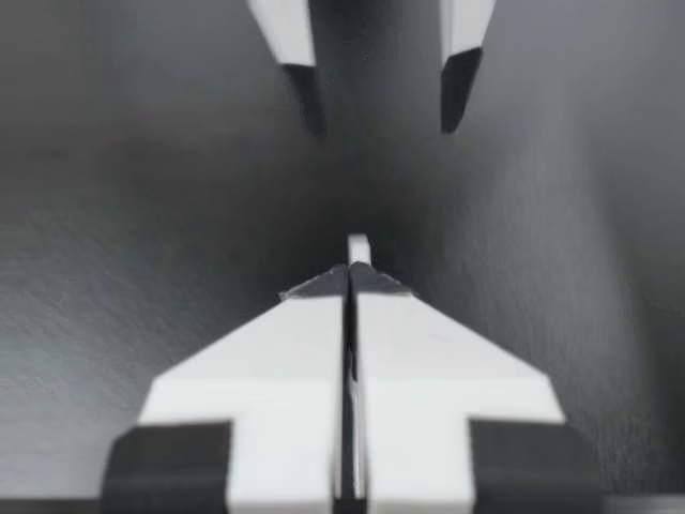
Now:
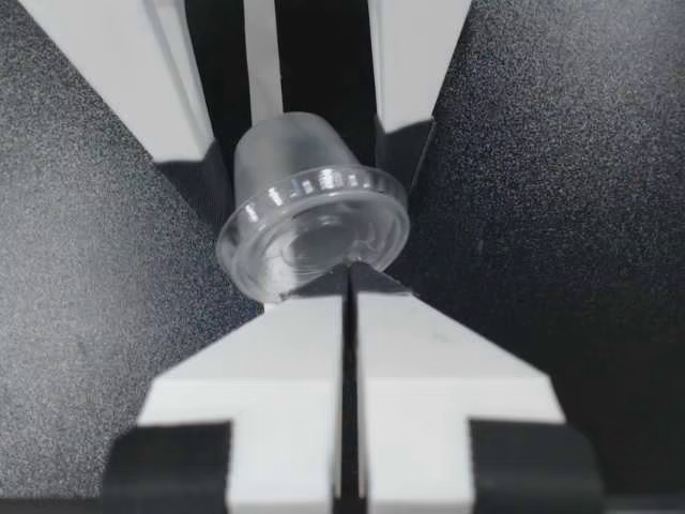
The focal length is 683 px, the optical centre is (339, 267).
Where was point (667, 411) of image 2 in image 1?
out of view
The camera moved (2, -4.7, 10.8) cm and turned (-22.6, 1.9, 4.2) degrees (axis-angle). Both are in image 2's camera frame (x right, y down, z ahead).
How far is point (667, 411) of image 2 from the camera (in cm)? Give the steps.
In image 1: out of view, so can't triangulate
Estimated depth ≈ 16.7 cm
